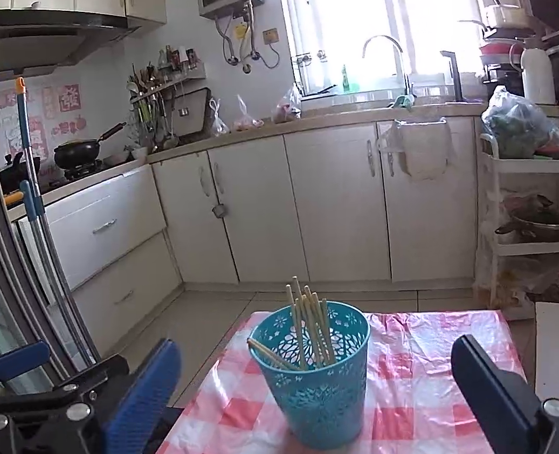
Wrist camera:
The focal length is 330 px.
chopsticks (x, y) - (312, 324)
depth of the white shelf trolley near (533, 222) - 84.6 cm
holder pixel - (315, 386)
